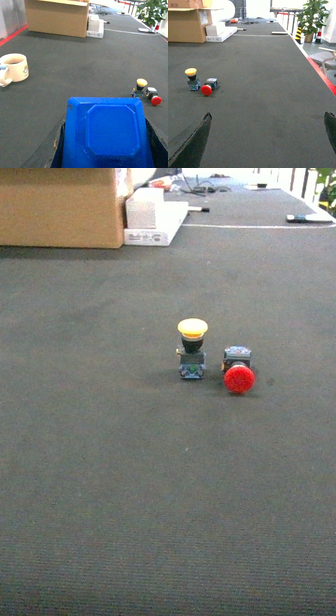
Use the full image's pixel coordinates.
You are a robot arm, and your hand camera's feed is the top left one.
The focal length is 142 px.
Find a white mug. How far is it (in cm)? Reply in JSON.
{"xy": [13, 68], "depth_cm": 53.8}
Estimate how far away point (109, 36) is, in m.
1.233
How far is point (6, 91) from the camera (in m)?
0.530
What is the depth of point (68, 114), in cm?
8.0
